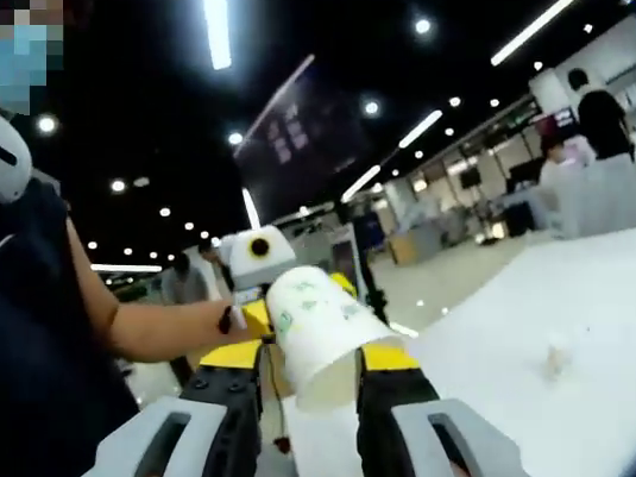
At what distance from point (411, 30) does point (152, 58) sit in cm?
256.3

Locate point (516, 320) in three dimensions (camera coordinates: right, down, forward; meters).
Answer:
(0.517, 0.214, 0.480)

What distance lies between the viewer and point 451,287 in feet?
10.32

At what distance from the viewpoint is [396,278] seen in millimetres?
4946

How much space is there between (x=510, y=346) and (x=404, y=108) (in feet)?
13.70

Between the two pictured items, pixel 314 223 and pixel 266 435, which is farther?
pixel 314 223

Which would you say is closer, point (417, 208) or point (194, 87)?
point (194, 87)

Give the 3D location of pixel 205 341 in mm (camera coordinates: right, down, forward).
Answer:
(-173, 161, 339)

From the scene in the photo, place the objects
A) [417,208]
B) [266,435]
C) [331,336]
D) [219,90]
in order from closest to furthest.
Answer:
[331,336], [266,435], [219,90], [417,208]

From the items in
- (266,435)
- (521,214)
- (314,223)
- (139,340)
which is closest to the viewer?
(139,340)

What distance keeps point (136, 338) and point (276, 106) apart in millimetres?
740

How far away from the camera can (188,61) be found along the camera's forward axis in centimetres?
149.2

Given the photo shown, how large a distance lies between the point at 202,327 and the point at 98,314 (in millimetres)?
185

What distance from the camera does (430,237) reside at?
530.2 centimetres

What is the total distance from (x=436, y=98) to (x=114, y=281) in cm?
840.9

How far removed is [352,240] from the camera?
0.68 m

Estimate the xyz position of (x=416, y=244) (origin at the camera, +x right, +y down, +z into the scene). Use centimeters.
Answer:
(214.1, 13.4, 519.4)

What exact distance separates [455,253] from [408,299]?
208.0cm

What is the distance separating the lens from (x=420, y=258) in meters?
5.16

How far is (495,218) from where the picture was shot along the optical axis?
4327 millimetres

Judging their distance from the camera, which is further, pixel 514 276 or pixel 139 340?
pixel 514 276

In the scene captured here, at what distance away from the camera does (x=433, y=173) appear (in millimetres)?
5585

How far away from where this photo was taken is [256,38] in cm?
158.4
